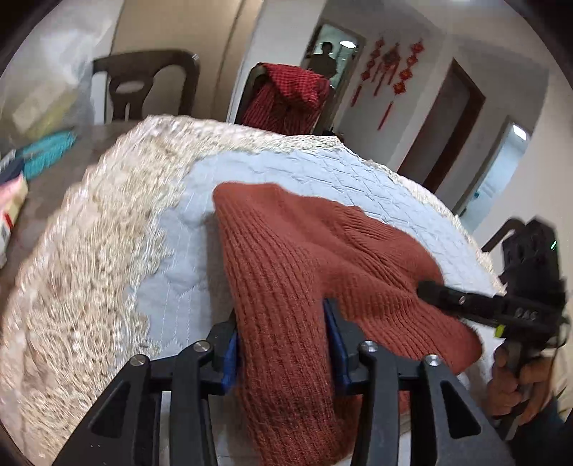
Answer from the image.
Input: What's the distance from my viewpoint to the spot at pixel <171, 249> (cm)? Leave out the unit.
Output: 14.8
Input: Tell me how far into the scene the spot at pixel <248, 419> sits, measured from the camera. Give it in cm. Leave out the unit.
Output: 6.9
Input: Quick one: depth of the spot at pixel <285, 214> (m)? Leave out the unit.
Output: 0.170
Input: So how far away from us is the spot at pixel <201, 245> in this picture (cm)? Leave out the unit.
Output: 16.0
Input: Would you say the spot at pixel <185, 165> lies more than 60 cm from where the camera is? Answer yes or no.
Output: No
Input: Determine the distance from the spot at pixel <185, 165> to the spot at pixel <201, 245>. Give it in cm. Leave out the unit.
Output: 13.0
